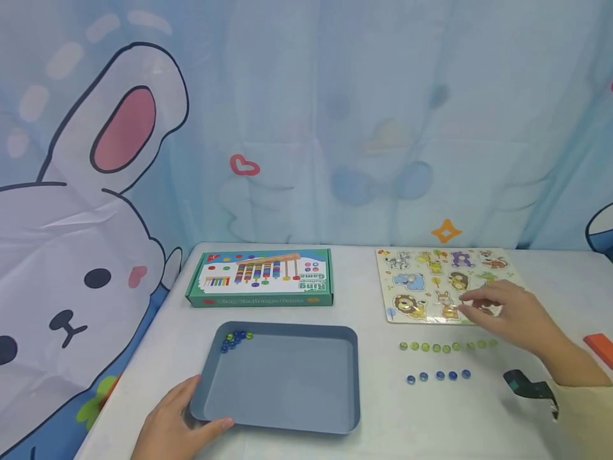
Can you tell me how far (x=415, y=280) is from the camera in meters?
0.689

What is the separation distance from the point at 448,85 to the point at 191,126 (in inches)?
18.59

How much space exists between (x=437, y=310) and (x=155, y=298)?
23.61 inches

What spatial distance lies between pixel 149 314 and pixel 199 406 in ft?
0.812

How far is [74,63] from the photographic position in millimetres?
396

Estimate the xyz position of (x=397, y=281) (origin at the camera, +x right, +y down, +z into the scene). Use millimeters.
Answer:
(202, 128, 691)

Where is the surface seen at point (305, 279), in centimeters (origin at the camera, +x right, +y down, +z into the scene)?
(-0.2, 11.8, 65.9)

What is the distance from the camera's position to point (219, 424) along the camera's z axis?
0.451m

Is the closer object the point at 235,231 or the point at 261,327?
the point at 261,327

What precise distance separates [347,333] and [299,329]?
0.308 ft

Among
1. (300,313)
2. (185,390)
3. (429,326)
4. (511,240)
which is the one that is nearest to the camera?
(185,390)

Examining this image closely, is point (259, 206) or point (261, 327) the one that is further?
point (259, 206)

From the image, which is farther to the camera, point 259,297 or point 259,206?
point 259,206

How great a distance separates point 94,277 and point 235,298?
0.877ft

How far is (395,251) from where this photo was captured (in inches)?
30.02

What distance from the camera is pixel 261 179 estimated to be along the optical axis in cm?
69.2

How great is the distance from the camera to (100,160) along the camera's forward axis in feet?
1.512

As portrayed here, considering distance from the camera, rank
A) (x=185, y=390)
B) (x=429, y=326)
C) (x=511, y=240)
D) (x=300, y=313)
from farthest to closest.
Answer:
(x=511, y=240) → (x=300, y=313) → (x=429, y=326) → (x=185, y=390)

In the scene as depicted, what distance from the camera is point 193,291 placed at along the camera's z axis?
2.163ft

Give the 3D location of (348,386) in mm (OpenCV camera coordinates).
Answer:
(71, 298, 527)

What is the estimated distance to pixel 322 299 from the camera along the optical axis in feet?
2.130

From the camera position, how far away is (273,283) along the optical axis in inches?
26.01

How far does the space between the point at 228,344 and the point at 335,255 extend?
1.143 ft
